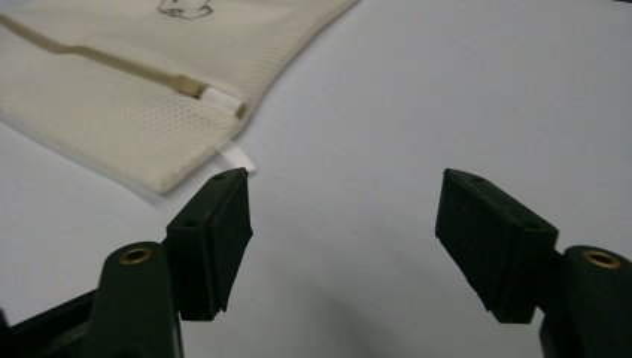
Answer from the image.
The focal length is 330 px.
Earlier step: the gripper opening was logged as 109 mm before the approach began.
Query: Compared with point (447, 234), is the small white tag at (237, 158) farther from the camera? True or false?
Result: true
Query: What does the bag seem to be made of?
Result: Mesh fabric
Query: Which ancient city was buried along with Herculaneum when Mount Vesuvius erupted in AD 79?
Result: Pompeii
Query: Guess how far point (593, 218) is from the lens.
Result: Its depth is about 16.2 cm.
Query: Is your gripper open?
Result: Yes, it's open.
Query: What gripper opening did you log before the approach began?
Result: The gripper opening was logged as 109 mm.
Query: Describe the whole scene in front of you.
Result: My two dark gripper fingers are open above a plain, pale surface. A cream mesh bag with a zipper lies flat at the upper left, and the space between my fingers is empty.
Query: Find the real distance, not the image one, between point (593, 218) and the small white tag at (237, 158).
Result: Best guess: 18.9 cm.
